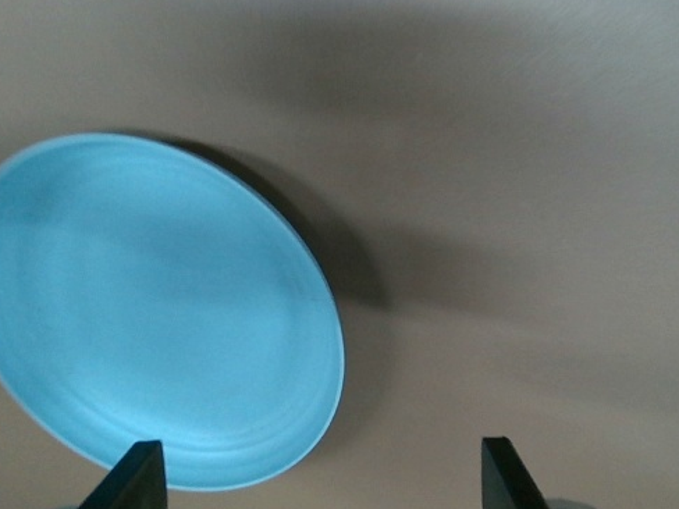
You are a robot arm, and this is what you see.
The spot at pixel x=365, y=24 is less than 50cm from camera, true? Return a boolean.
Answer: true
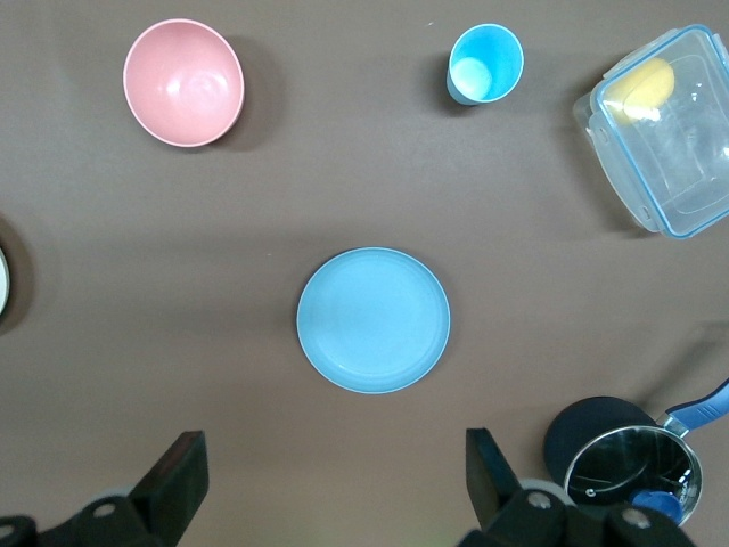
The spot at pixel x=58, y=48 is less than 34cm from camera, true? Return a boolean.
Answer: false
